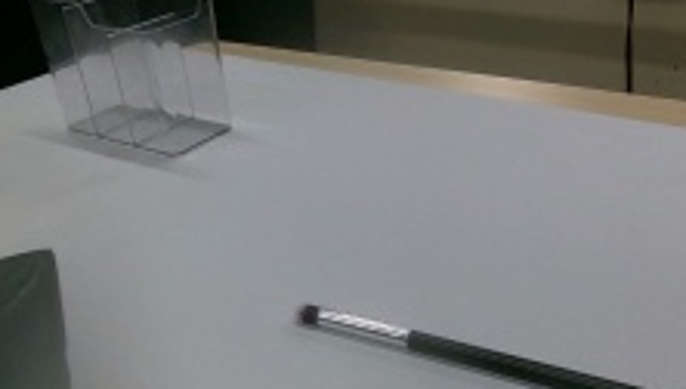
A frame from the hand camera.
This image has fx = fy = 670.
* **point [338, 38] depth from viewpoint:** 187.6 centimeters.
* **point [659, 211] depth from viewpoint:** 33.7 centimeters.
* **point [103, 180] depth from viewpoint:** 42.9 centimeters.
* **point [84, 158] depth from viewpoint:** 46.2 centimeters.
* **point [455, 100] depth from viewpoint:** 50.0 centimeters.
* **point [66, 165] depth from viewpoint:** 45.4 centimeters.
